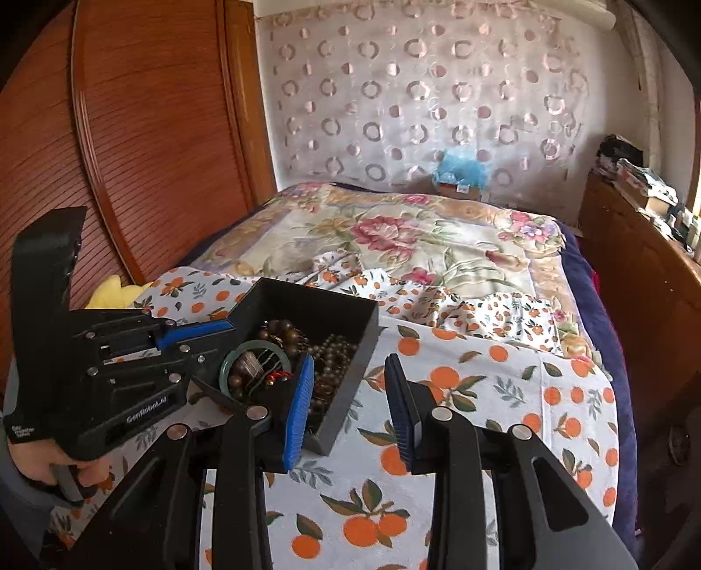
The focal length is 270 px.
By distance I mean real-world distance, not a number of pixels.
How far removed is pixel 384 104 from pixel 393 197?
0.886 m

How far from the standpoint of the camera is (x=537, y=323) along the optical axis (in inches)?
23.41

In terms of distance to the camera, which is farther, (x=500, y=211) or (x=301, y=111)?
(x=301, y=111)

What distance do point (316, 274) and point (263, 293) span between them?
0.473 m

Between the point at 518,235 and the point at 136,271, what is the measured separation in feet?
4.867

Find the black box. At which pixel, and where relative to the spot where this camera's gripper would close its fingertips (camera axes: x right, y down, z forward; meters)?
[333,351], offset (-0.015, 0.015, 0.117)

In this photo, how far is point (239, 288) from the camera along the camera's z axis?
0.351 m

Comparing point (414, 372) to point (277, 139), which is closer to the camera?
point (414, 372)

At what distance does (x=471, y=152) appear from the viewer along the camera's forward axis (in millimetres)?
1536

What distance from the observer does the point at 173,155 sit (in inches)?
29.70

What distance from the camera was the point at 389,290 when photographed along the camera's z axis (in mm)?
734

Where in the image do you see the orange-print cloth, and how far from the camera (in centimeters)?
(482, 395), 21.2 centimeters

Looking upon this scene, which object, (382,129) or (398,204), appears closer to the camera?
(398,204)

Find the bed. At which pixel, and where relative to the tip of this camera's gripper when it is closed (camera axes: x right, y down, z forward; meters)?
(416, 237), offset (0.250, -0.253, 0.838)

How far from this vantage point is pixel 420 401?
0.285 ft

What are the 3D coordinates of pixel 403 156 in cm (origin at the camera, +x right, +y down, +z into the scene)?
(39.1, -99.7, 172.4)

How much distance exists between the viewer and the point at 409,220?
1.080m

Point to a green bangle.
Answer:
[256, 349]

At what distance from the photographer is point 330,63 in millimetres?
1385

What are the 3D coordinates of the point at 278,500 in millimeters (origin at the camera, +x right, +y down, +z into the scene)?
(-55, 158, 159)

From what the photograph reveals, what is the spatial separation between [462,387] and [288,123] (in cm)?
222.1
